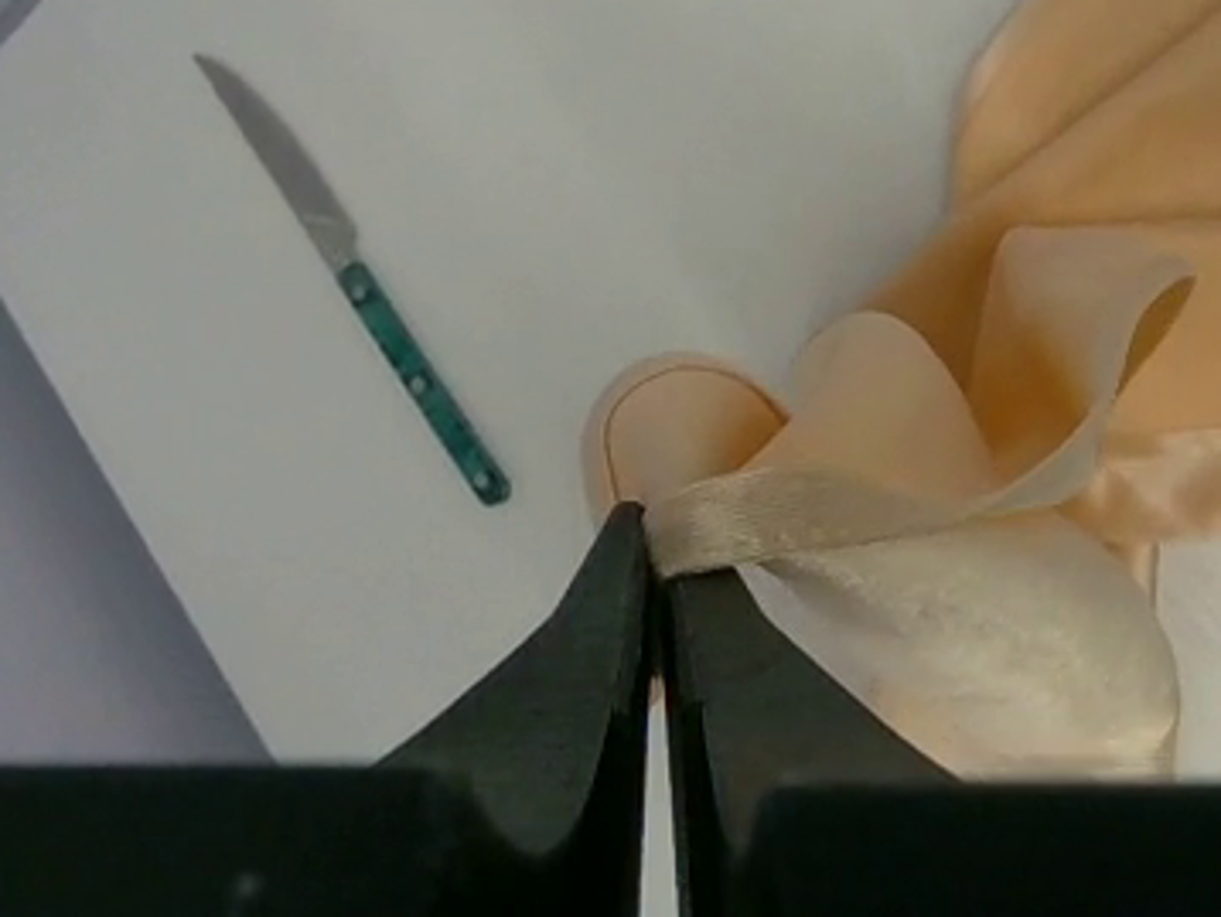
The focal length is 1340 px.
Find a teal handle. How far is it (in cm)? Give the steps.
Pixel: (356, 281)
Edge pixels: (346, 266), (501, 503)
Span in pixels = sqrt((501 - 346)**2 + (503 - 266)**2) = 283 px
Physical span ~ 11.6 cm
Distance = focal length * physical span / span in pixels = 1340 * 11.6 / 283 = 54.9 cm
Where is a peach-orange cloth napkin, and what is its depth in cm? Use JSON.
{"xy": [1106, 219], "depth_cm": 44.1}
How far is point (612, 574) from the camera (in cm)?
11.8
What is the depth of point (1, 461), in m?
0.599
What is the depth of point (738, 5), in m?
0.487
